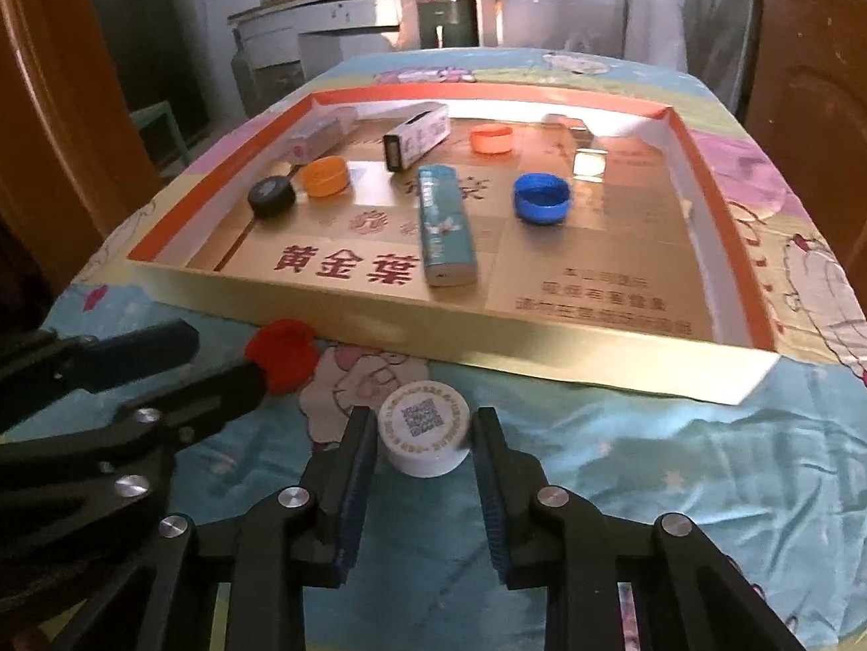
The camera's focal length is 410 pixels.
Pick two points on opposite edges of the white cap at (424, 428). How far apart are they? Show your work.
Physical size ~ 3.1 cm
Edge pixels: (424, 380), (424, 478)
Apparent size = 478 - 380 = 98 px
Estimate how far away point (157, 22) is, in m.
1.657
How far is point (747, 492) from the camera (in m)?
0.100
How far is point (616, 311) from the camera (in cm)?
15.8
